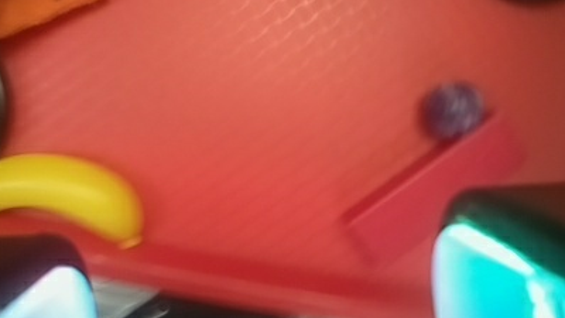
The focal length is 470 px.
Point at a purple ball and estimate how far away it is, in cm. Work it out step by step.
Pixel: (454, 106)
Opposite edges: (425, 123), (480, 96)
Size in the image = sqrt((480 - 425)^2 + (123 - 96)^2) = 61 px
Physical size: about 2.8 cm
Distance = focal length * physical size / size in the image = 470 * 2.8 / 61 = 21.6 cm
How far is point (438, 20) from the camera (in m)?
0.237
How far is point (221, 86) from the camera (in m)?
0.230
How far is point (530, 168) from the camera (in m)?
0.236
